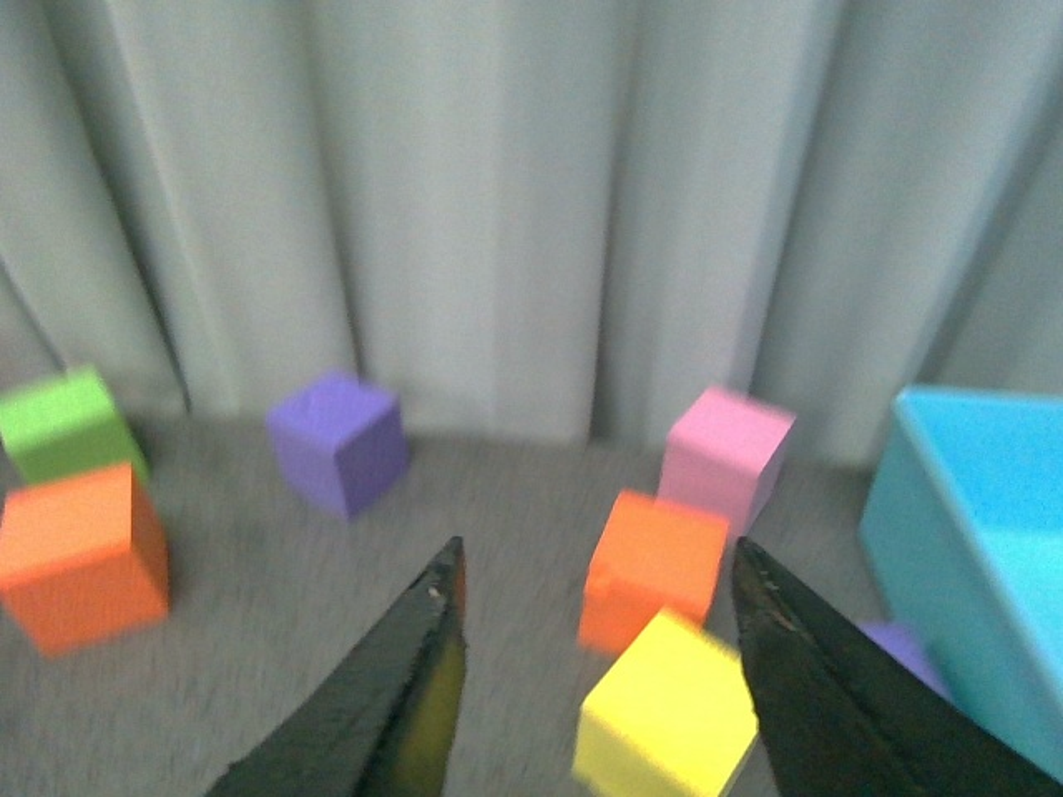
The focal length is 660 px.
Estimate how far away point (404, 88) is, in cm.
35.7
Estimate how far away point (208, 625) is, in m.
0.356
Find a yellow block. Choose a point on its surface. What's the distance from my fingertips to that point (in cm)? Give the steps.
Where the fingertips would meet: at (584, 555), depth ~ 10.0 cm
Yellow block: at (665, 719), depth ~ 25.2 cm
Forward = object depth - fingertip depth = 25.2 - 10.0 = 15.2 cm
Right of the fingertips ~ 4.3 cm
Down from the fingertips ~ 9.7 cm
Total distance = sqrt(forward**2 + right**2 + down**2) = sqrt(15.2**2 + 4.3**2 + 9.7**2) = 18.5 cm
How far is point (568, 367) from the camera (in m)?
0.440
